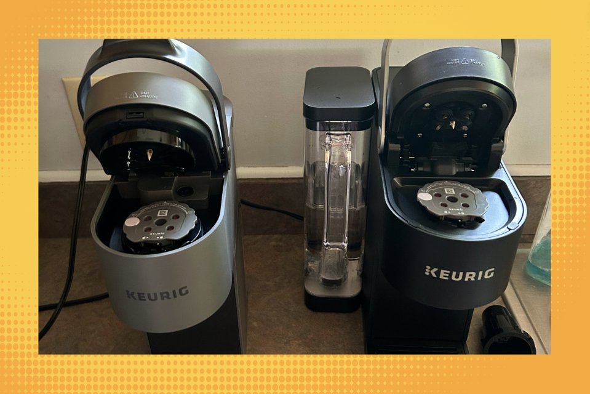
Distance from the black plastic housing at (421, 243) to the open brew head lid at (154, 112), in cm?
They're about 28.5 cm apart.

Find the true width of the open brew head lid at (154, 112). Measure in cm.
Maybe 13.3 cm.

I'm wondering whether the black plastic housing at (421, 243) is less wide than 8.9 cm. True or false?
False

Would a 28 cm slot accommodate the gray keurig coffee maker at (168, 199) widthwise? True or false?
True

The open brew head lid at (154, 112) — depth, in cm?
Maybe 71.0 cm.

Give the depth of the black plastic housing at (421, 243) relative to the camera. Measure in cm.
73.7 cm, roughly.

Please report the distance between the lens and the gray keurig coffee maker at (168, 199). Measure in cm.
It's roughly 77.5 cm from the lens.

